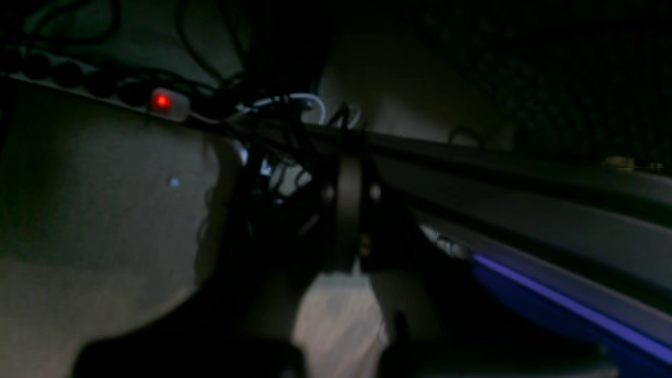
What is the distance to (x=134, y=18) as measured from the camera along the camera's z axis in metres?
0.49

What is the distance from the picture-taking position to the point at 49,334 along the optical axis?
0.54m

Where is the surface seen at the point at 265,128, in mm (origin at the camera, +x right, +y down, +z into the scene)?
(-139, -117, 522)

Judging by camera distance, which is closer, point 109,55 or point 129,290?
point 109,55

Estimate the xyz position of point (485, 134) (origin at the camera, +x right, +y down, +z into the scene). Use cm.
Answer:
(50.8, -20.4, 100.3)

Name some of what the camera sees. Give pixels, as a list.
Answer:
- metal frame rail (525,173)

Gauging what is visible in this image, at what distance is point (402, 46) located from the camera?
76.2 cm

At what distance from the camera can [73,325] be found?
558mm

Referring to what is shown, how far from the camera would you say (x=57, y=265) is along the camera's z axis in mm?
524

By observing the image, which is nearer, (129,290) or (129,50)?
(129,50)

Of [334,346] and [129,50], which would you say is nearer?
[129,50]

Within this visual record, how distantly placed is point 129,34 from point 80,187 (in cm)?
28.9

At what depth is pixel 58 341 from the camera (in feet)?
1.82

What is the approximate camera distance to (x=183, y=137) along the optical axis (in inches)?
22.62

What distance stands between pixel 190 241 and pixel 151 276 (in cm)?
10.6

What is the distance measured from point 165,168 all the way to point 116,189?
9.1 cm

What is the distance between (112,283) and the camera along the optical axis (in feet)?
1.89

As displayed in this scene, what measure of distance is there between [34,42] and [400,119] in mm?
758
